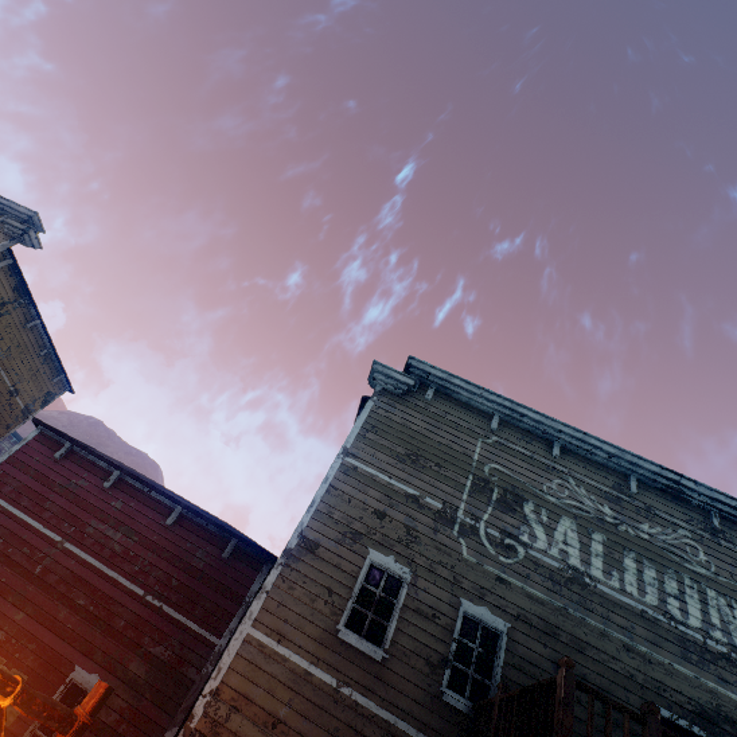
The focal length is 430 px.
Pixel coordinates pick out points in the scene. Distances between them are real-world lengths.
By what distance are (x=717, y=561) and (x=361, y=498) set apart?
8475 millimetres

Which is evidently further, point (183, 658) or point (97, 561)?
point (97, 561)

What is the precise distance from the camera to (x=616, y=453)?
39.2 feet

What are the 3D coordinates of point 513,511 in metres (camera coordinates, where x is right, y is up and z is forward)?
(3.36, -3.35, 10.47)

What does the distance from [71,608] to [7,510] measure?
10.7 ft

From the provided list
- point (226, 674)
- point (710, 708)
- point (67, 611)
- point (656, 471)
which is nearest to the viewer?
point (226, 674)

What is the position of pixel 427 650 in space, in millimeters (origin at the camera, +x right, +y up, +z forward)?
(1043, -5127, 8156)

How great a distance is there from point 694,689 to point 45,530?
1452 centimetres

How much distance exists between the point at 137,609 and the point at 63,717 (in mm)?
6621

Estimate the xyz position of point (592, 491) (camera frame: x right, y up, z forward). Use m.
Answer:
(5.60, -3.08, 11.32)

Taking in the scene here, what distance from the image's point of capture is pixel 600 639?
29.3 ft

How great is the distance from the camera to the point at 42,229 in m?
15.9

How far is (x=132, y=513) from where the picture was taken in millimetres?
11349

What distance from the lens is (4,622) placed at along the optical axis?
365 inches

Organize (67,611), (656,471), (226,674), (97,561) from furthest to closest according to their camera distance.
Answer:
(656,471) > (97,561) > (67,611) > (226,674)

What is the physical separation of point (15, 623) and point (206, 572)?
4042mm

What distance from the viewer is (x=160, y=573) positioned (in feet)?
34.7

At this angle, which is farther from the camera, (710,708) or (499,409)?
(499,409)

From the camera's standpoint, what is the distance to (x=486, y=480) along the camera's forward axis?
10.9 meters

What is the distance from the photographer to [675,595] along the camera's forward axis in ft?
32.6

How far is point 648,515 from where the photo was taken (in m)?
11.2

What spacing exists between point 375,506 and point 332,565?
5.25ft

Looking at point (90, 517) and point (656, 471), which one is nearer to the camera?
point (90, 517)
